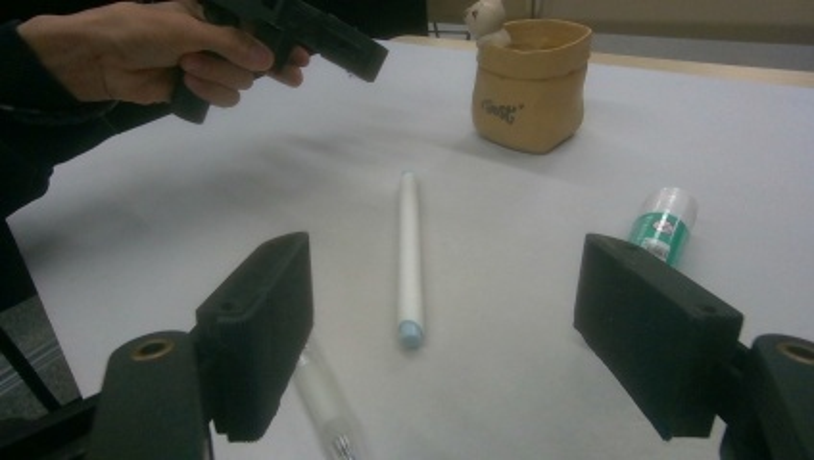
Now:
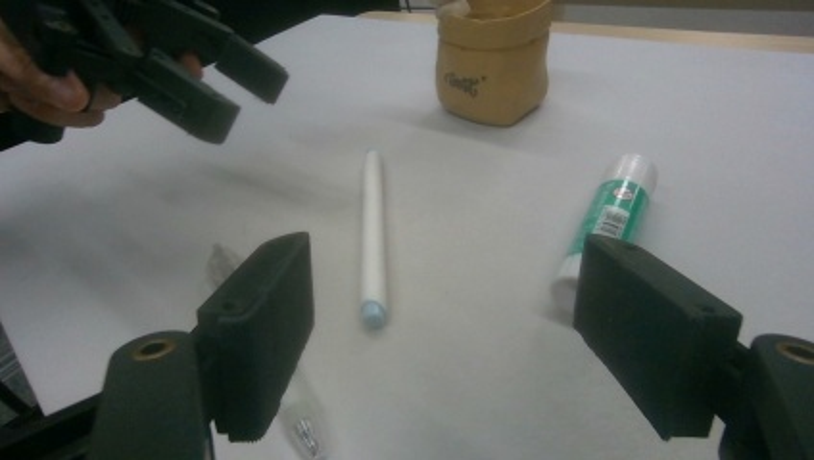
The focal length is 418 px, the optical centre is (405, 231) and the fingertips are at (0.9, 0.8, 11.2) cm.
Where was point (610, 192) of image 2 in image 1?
[650, 225]
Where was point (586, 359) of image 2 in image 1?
[612, 383]
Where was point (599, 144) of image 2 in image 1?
[635, 175]
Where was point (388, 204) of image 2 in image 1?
[425, 225]
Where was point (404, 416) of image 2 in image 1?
[440, 438]
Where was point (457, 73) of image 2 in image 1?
[495, 101]
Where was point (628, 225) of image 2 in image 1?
[669, 258]
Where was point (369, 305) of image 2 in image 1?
[406, 326]
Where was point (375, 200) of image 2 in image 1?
[411, 221]
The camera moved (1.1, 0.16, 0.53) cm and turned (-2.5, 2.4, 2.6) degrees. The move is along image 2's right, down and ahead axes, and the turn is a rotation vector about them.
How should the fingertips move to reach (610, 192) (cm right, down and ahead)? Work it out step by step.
Same point in image 1: (650, 225)
Lens distortion: small
Corrected for the turn = (650, 225) rotated by (2.5, -2.4, -2.6) degrees = (627, 197)
Disparity in x = 627 − 610 = 17 px
Pixels from centre = 627 − 405 = 222 px
Depth = (focal length × move right − pixels from centre × move ahead) / disparity = (418 × 1.1 − 222 × 0.53) / 17 = (459.8 − 117.66) / 17 = 342.14 / 17 = 20.1 cm
Right of the camera = (x − centre x) × depth / focal length = (610 − 405) × 20.1 / 418 = 9.9 cm
Down from the camera = (y − centre y) × depth / focal length = (192 − 231) × 20.1 / 418 = -1.9 cm
Offset = (right, down, depth) − fingertips = (9.9, -1.9, 20.1) − (0.9, 0.8, 11.2) = (9.0, -2.7, 8.9) cm
Is that point where the fingertips would close? no
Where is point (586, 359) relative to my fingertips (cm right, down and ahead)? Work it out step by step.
Same point in image 1: (612, 383)
Lens distortion: small
Corrected for the turn = (612, 383) rotated by (2.5, -2.4, -2.6) degrees = (594, 351)
Disparity in x = 594 − 586 = 8 px, too small to triangulate
Depth by eye ≈ 16.9 cm
Right of the camera = (x − centre x) × depth / focal length = (586 − 405) × 16.9 / 418 = 7.3 cm
Down from the camera = (y − centre y) × depth / focal length = (359 − 231) × 16.9 / 418 = 5.2 cm
Offset = (right, down, depth) − fingertips = (7.3, 5.2, 16.9) − (0.9, 0.8, 11.2) = (6.4, 4.4, 5.7) cm
Is that point where the fingertips would close? no
